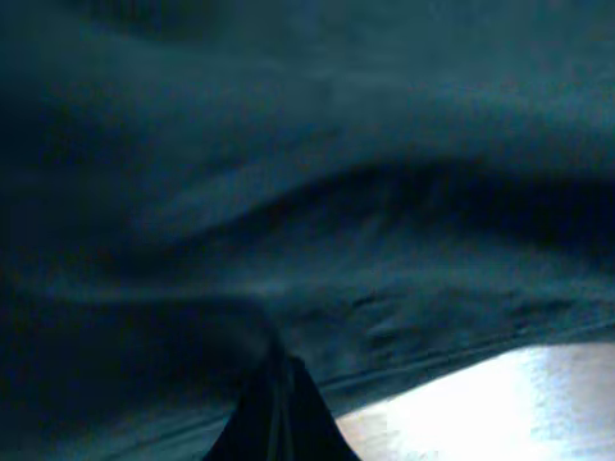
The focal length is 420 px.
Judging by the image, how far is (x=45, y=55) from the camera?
0.261 ft

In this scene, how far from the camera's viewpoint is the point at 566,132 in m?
0.119

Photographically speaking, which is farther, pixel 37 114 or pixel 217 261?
pixel 217 261

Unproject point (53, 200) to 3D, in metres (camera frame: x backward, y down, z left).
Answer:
(-0.091, -0.007, 0.058)

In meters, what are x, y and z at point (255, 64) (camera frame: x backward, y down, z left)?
(-0.090, -0.036, 0.011)

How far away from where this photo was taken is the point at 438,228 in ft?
0.399

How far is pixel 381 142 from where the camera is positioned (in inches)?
4.17

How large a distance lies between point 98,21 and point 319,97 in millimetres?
49

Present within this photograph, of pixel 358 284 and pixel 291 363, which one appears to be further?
pixel 358 284

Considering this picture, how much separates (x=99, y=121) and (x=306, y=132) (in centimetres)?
4.6

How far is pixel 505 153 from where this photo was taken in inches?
4.59

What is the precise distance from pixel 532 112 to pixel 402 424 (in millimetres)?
114

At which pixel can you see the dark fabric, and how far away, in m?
(258,192), 0.103 m

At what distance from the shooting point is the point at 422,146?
0.359 feet

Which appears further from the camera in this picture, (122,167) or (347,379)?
(347,379)

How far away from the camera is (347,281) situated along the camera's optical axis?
4.78 inches

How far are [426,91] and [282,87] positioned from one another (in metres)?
0.036

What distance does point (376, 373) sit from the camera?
0.140 meters
